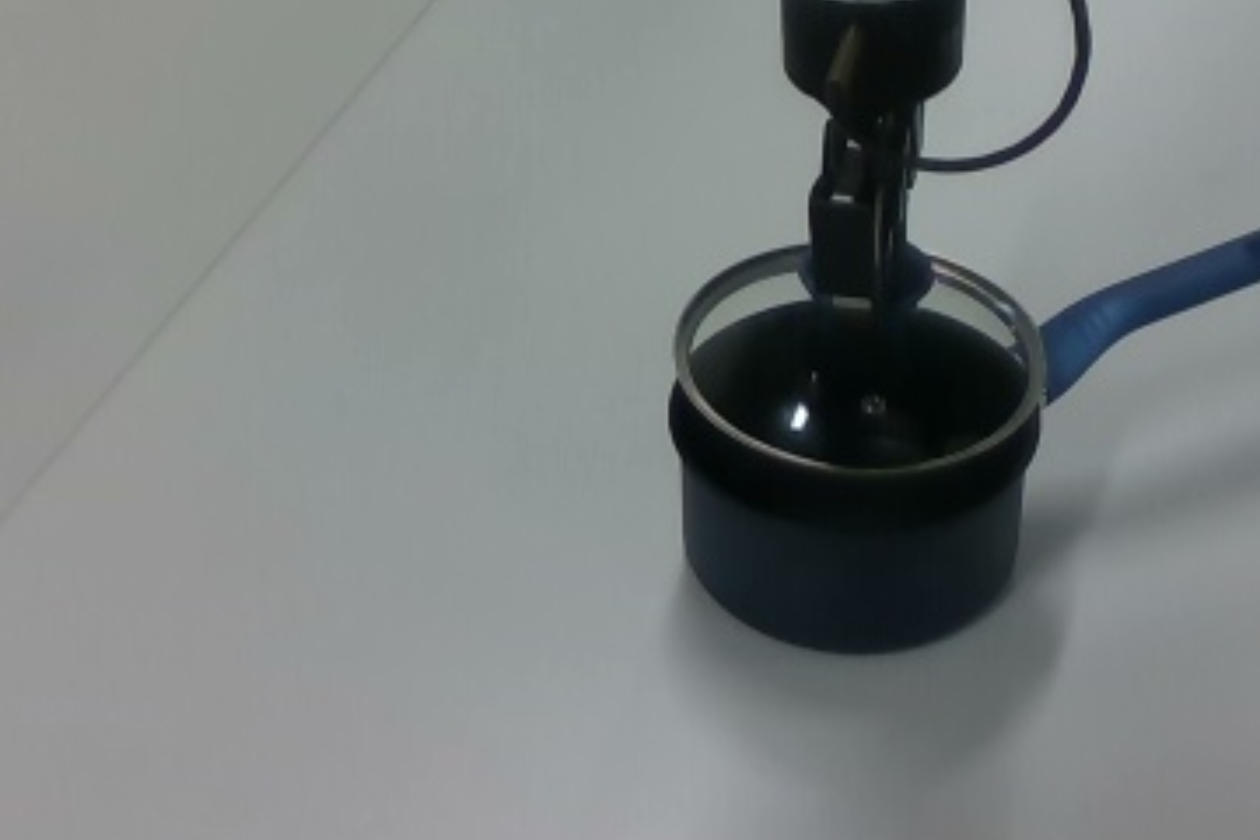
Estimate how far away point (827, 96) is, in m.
0.85
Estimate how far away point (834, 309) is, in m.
0.91
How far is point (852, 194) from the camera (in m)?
0.85
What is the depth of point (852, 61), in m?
0.84
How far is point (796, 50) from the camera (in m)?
0.86
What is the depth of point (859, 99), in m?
0.85
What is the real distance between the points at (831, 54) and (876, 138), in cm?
4.2
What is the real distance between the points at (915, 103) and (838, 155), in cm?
3.8
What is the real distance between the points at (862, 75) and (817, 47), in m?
0.02
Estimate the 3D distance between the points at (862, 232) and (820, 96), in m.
0.06
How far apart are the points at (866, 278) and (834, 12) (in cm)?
11.2
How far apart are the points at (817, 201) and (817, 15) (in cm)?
7.4
